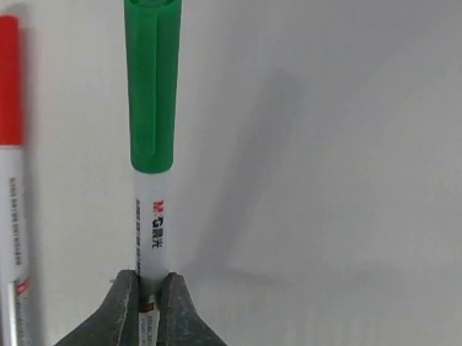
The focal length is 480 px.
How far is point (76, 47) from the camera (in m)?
0.164
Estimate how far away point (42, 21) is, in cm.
16.3
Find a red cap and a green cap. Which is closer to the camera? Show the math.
Red cap: at (1, 71), depth ≈ 15.9 cm
Green cap: at (151, 7), depth ≈ 9.9 cm
Comparison: 9.9 < 15.9
Answer: green cap
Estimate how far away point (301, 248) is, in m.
0.172
